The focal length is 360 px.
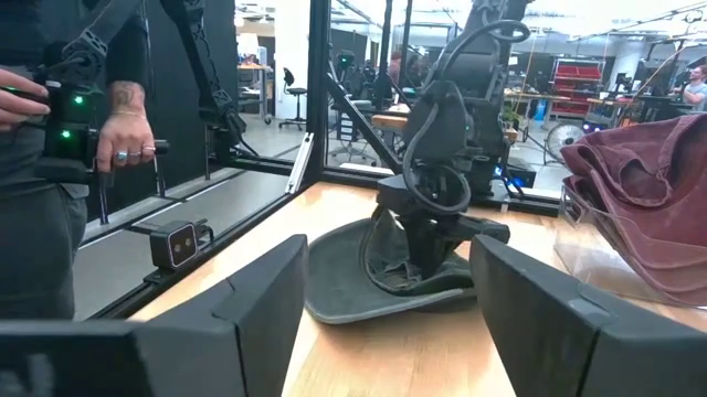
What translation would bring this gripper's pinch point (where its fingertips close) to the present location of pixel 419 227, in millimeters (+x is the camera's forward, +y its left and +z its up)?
(299, -65, -13)

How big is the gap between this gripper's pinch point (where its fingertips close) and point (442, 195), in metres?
0.286

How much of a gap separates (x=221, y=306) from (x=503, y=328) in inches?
2.56

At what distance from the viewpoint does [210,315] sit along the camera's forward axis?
0.201ft

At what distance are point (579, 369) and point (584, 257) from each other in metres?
0.527

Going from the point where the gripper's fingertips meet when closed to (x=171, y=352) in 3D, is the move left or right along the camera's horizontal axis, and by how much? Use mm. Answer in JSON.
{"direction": "left", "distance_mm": 33}

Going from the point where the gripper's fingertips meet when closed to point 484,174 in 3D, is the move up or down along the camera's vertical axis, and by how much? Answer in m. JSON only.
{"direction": "up", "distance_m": 0.070}

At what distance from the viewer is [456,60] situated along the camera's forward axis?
0.412 metres

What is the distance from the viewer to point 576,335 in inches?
2.41

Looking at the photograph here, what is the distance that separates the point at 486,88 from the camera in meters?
0.399

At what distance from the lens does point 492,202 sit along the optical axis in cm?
72.3

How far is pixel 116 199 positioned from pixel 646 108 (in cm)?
480.3

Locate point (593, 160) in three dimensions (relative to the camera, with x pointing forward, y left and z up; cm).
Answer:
(50.1, -34.2, 5.6)

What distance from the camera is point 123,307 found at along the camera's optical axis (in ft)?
1.204

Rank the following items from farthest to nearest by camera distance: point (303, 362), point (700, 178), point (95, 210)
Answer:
point (95, 210)
point (700, 178)
point (303, 362)

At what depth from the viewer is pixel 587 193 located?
0.514 meters

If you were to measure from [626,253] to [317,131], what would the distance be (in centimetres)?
57.5

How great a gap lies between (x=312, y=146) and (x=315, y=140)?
0.047 ft

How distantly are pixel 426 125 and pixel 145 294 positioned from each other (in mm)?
351

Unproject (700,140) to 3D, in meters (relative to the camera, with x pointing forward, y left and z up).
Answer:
(0.456, -0.450, 0.077)

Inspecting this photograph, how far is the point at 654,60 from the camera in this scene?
11.898 ft

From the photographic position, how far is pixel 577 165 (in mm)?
511

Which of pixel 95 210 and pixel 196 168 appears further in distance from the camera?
pixel 196 168

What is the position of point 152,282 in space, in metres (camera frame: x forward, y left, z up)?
(0.408, 0.230, -0.096)

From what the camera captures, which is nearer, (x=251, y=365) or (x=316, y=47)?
(x=251, y=365)

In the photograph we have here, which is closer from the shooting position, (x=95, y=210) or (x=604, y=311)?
(x=604, y=311)

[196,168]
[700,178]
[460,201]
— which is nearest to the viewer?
[460,201]
